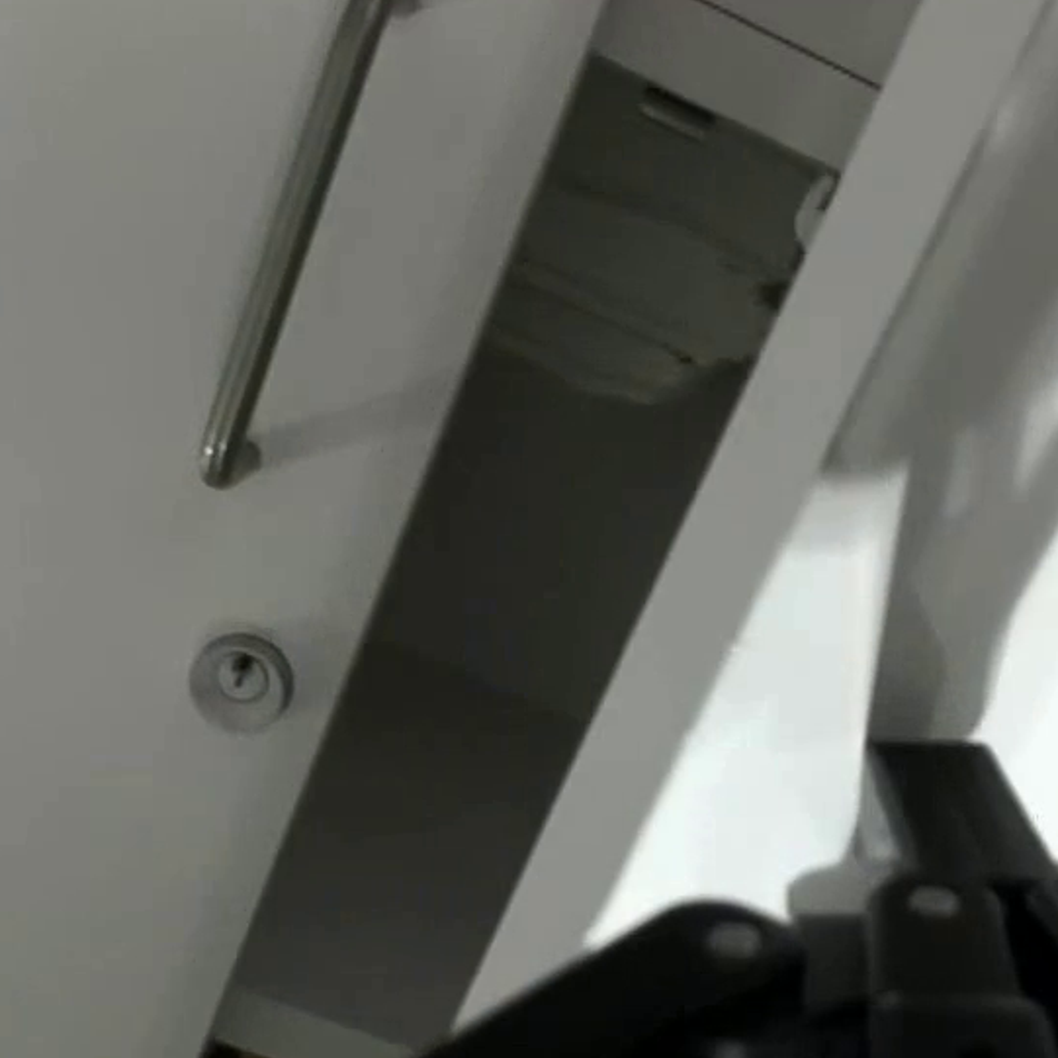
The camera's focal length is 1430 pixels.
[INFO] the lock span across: 2.4 centimetres.
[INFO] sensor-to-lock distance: 32.4 centimetres.
